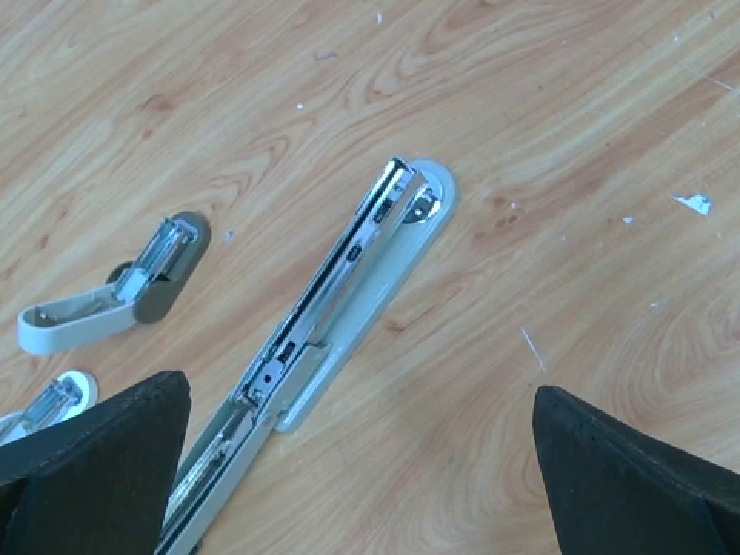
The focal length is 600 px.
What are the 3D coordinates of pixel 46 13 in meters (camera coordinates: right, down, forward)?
(-0.228, -0.187, 0.429)

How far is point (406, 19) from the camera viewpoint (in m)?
0.335

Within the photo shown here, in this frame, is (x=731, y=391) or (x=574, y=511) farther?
(x=731, y=391)

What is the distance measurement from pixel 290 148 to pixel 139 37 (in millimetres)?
146

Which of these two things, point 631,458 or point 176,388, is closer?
point 631,458

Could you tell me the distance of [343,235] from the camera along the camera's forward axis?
0.281 meters

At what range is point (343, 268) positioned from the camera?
278mm

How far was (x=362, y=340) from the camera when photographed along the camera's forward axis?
297 mm

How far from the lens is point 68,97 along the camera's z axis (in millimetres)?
403

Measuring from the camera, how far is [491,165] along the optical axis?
0.299 meters

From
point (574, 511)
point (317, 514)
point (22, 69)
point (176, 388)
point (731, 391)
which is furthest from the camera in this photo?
point (22, 69)

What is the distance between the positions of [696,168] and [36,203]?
0.382 m

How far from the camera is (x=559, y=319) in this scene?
0.887 ft

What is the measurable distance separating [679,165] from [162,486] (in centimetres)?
25.0

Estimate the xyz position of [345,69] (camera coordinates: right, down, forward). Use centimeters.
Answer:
(-1.4, -11.4, 33.9)

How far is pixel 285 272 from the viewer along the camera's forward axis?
32.0cm

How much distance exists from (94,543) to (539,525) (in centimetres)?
20.4

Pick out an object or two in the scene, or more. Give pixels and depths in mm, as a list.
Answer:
- long silvery stapler (339, 294): 281 mm
